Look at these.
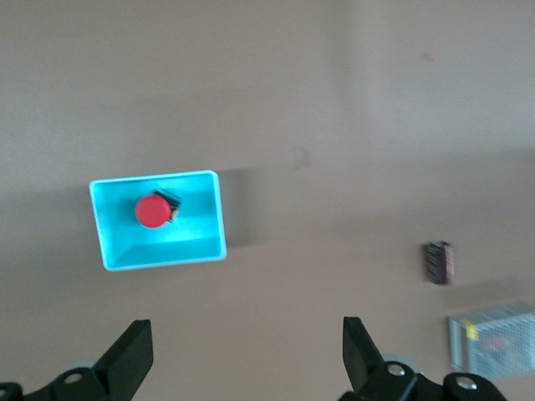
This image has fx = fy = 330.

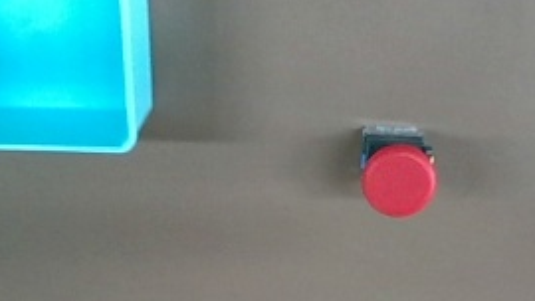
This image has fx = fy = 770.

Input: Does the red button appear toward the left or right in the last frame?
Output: Right
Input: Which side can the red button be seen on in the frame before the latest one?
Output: Left
